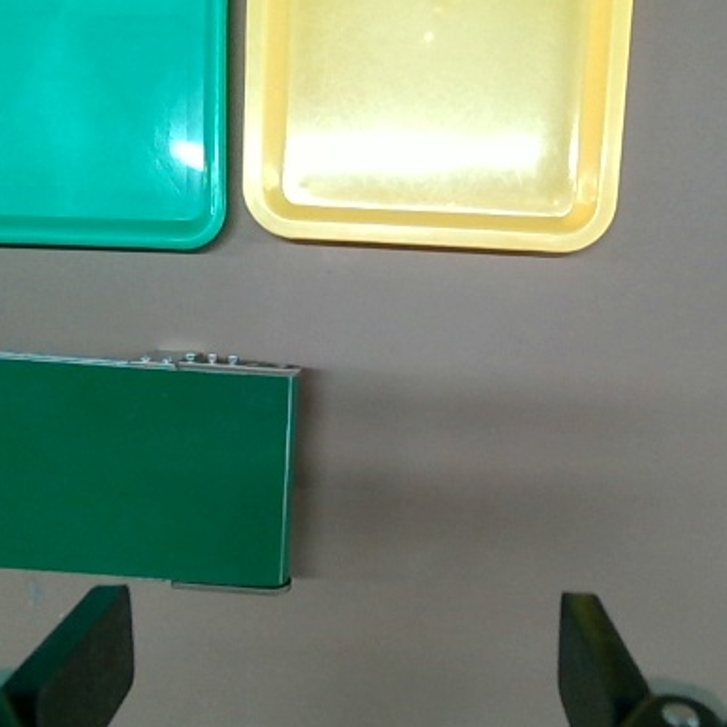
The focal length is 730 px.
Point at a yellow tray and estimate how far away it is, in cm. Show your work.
Location: (439, 31)
Edges: (247, 61), (626, 71)
Apparent span = sqrt((626 - 247)^2 + (71 - 61)^2) = 379 px
Actual span ≈ 26.5 cm
Distance from the camera = focal length * actual span / apparent span = 730 * 26.5 / 379 = 51.0 cm
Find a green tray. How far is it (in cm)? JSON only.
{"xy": [49, 21], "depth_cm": 53.0}
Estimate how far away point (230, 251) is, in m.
0.546
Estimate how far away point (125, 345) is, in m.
0.556
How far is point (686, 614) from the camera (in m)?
0.572
